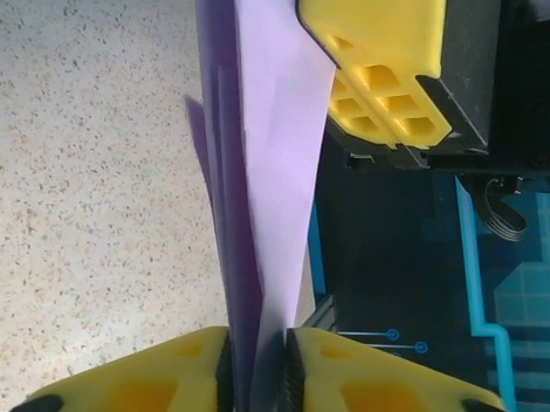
Report the depth value at the surface at (102, 285). Use centimeters.
Answer:
Maybe 28.6 centimetres.
Any idea how far the surface at (444, 384) is from the surface at (234, 31)? Use centimeters.
Answer:
Roughly 7.5 centimetres in a straight line.
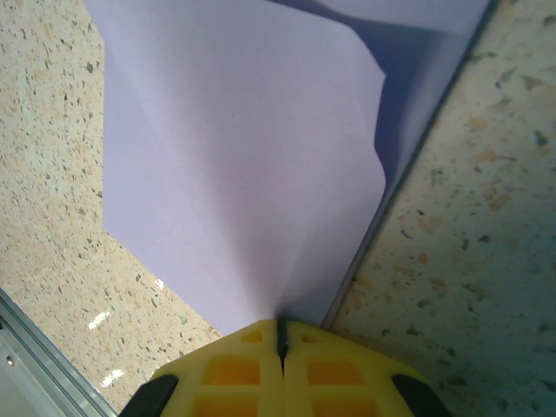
Report the depth value at the surface at (17, 130). Use centimeters.
Answer:
Maybe 16.2 centimetres.
Any idea how far the surface at (342, 274) is from the surface at (17, 130)? Use centimeters.
Answer:
Roughly 17.2 centimetres in a straight line.
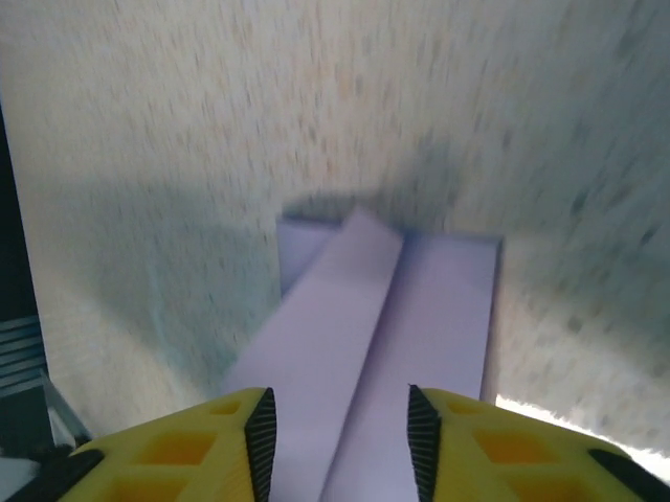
Report the depth value at the surface at (344, 484). Use centimeters.
Answer:
Maybe 18.4 centimetres.
Any idea how far the surface at (616, 247) is from the surface at (251, 414)? Use centimeters.
Answer:
Roughly 9.2 centimetres in a straight line.
